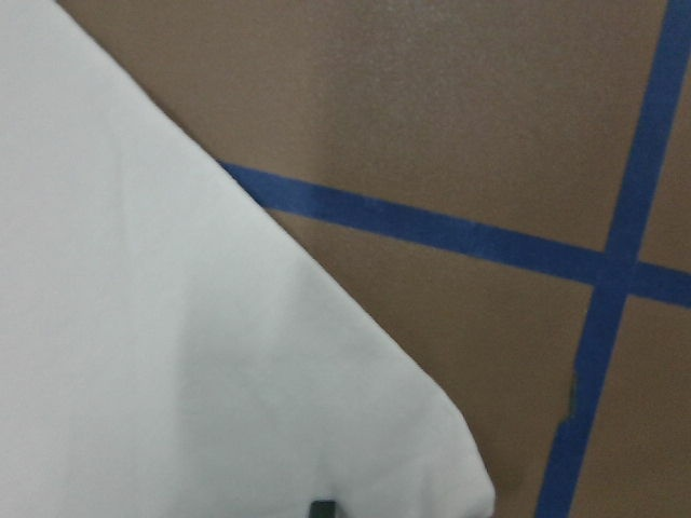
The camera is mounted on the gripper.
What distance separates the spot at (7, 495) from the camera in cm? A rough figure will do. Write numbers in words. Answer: Fifteen centimetres
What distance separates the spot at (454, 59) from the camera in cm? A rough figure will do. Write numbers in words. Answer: Fourteen centimetres
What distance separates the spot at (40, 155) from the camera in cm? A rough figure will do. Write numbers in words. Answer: Fifteen centimetres
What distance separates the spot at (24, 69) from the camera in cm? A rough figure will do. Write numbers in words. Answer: Fifteen centimetres
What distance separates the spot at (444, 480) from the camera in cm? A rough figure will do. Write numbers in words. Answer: Fifteen centimetres
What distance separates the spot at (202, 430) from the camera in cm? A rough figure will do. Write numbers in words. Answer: Fifteen centimetres
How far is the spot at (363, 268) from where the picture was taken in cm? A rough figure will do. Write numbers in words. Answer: Fifteen centimetres
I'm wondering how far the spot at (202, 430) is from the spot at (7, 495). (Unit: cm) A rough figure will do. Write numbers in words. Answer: Six centimetres
